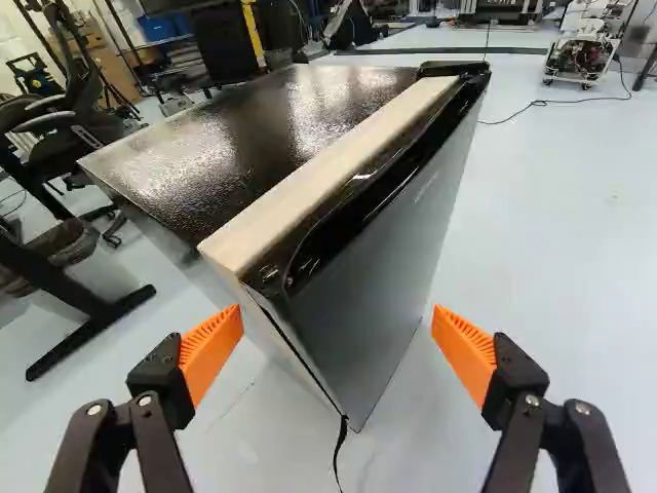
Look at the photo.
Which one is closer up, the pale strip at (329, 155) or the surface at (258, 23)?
Closer: the pale strip at (329, 155)
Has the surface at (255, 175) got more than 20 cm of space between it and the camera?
Yes.
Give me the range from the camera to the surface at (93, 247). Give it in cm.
Roughly 100.1 cm.
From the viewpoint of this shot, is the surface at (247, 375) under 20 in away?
No.
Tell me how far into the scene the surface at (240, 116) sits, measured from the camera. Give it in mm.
The depth is 362 mm.
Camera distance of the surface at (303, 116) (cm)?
About 33.2 cm.
